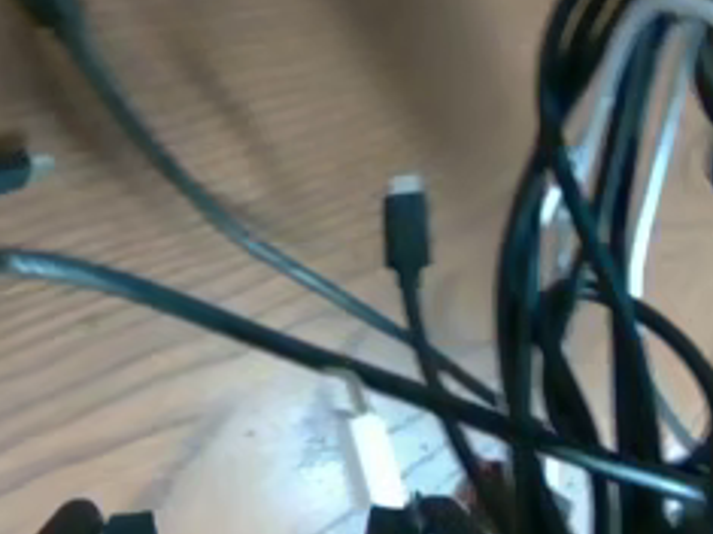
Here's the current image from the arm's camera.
**How far is it from the surface at (338, 229) over to the surface at (341, 223) in cm?**
0.3cm

**Is it the surface at (338, 229) or the surface at (550, 4) that's farther from the camera?**
the surface at (550, 4)

**Please report the distance between the lens and the surface at (207, 386). Answer in cm.**
30.8cm

